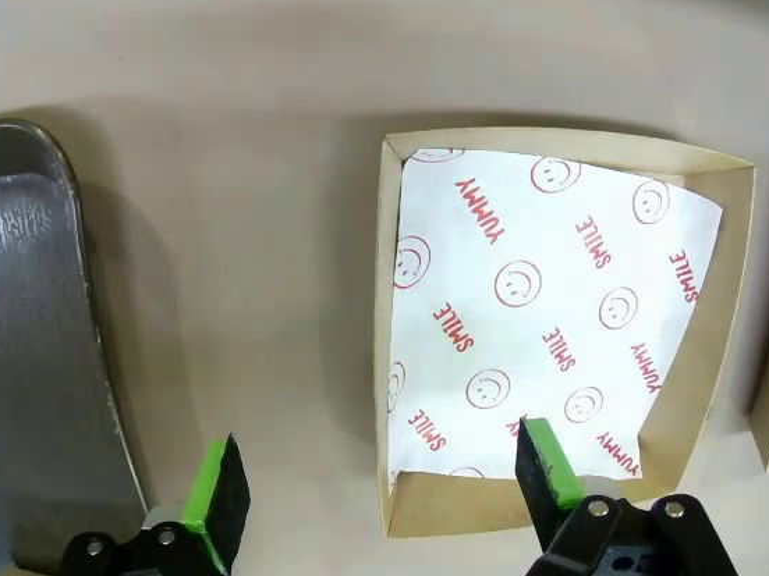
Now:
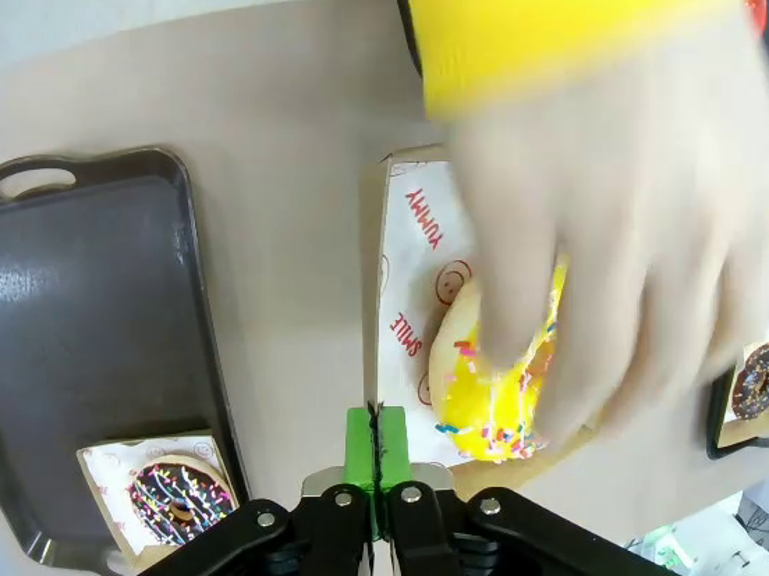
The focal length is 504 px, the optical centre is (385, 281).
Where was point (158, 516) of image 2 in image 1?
out of view
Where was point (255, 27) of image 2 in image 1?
out of view
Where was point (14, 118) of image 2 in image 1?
out of view
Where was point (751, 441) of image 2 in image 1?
out of view
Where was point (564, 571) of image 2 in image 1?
on the gripper
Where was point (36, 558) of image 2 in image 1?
out of view
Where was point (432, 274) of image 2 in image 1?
moved
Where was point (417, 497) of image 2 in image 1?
on the gripper
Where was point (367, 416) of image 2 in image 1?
on the gripper
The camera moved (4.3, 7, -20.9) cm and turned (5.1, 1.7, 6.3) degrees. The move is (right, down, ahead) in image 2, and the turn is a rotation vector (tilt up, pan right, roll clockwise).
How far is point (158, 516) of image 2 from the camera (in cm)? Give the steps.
In image 1: out of view, so can't triangulate
Depth by eye ≈ 37.5 cm
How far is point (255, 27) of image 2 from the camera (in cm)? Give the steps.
In image 1: out of view, so can't triangulate
Depth by eye ≈ 34.6 cm
